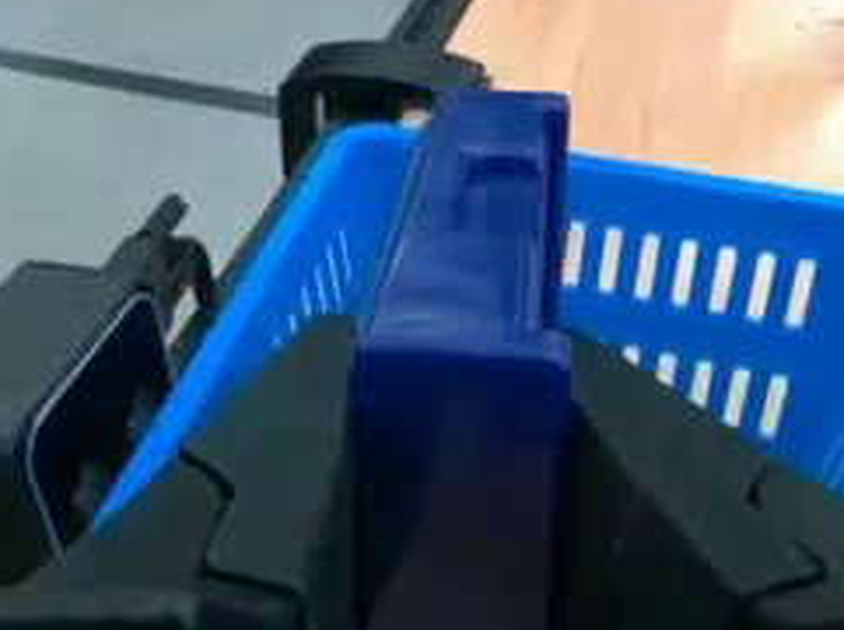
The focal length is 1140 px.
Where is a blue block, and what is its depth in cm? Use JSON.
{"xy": [464, 404], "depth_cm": 8.4}
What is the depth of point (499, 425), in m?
0.084
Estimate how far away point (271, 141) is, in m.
1.805
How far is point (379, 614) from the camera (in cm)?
8.8
